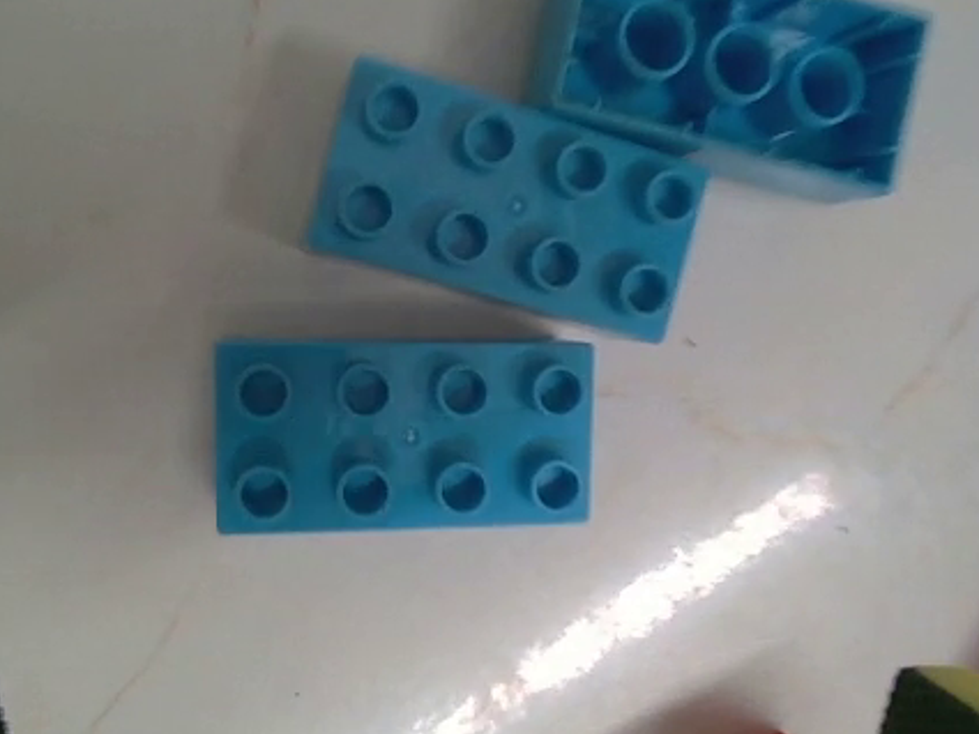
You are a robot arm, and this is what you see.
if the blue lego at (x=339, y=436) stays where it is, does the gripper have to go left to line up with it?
Yes
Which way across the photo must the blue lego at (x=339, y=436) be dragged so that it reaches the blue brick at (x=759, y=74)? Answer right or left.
right
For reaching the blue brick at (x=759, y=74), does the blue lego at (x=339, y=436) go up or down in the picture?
up
